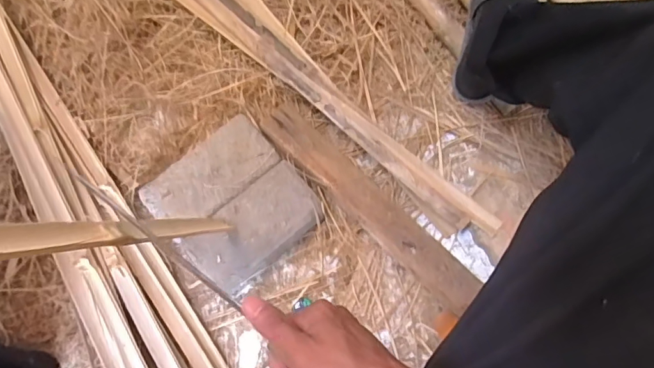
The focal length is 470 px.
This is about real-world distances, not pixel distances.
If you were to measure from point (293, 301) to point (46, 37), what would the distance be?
2.049 feet

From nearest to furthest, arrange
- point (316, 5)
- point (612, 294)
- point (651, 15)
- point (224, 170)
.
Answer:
point (612, 294)
point (651, 15)
point (224, 170)
point (316, 5)

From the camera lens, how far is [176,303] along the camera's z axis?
72.9 cm

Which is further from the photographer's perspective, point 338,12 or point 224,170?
point 338,12

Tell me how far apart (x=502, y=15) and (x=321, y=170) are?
1.100 ft

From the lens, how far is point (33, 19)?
0.847m

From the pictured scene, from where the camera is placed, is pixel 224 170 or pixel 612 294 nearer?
pixel 612 294

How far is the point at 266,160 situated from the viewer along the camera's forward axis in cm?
74.2

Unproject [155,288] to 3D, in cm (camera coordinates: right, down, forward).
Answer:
(-26.4, 16.1, 72.5)

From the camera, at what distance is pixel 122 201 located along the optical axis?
750 millimetres

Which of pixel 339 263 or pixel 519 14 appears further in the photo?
pixel 339 263

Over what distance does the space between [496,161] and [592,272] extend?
471 mm

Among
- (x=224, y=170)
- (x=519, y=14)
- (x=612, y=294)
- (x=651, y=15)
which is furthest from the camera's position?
(x=224, y=170)

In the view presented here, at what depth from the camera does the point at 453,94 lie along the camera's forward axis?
31.81 inches

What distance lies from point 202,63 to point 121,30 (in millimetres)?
135

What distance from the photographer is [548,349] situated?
1.115 ft

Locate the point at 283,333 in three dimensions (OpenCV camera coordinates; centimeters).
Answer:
(-2.9, 10.2, 31.9)

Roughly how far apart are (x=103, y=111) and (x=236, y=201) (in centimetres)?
27.5

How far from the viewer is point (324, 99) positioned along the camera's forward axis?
2.456ft

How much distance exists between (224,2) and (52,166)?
376mm

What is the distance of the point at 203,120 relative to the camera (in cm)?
81.0

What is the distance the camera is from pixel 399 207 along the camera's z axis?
2.468ft

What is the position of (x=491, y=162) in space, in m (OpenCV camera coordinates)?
(0.280, -0.036, 0.789)
